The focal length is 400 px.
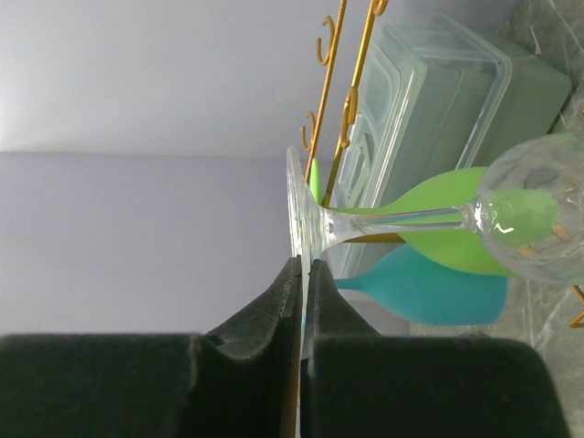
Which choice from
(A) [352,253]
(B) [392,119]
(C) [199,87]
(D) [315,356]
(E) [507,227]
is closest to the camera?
(D) [315,356]

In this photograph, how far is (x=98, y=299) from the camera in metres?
0.812

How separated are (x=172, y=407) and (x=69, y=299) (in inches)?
35.17

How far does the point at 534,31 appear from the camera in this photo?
506 millimetres

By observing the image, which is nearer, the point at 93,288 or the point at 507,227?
the point at 507,227

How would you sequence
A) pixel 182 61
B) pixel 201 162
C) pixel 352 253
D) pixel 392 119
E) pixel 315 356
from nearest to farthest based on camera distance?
1. pixel 315 356
2. pixel 392 119
3. pixel 352 253
4. pixel 182 61
5. pixel 201 162

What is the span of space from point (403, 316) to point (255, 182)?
0.663m

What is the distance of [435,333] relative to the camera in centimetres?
74.3

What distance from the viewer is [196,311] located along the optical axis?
0.831m

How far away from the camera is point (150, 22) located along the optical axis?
0.607 meters

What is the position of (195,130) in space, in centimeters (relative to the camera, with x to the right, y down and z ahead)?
(-20.2, -18.7, 85.7)

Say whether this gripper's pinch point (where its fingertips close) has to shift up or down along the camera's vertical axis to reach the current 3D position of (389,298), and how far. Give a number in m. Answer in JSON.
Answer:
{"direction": "down", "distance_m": 0.049}

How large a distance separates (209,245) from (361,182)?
44.0cm

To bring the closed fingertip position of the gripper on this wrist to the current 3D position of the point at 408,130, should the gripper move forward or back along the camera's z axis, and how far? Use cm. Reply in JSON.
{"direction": "forward", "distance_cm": 31.3}

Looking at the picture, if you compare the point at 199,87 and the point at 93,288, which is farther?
the point at 93,288

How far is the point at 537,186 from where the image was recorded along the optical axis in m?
0.151

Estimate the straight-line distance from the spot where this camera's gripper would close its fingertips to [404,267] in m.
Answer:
0.193

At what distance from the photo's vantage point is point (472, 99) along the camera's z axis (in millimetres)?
440

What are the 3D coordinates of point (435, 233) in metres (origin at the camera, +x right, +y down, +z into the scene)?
(0.098, 0.010, 0.261)

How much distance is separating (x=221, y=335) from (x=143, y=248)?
32.91 inches

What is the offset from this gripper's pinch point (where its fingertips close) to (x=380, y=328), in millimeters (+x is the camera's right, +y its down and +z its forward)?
(194, 226, 723)

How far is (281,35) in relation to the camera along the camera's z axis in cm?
62.6

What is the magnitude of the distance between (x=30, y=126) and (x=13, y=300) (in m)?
0.338

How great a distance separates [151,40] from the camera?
637mm

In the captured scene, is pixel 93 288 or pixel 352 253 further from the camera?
pixel 93 288

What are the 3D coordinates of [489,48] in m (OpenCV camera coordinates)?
(0.226, -0.195, 0.433)

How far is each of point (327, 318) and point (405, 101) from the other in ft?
1.328
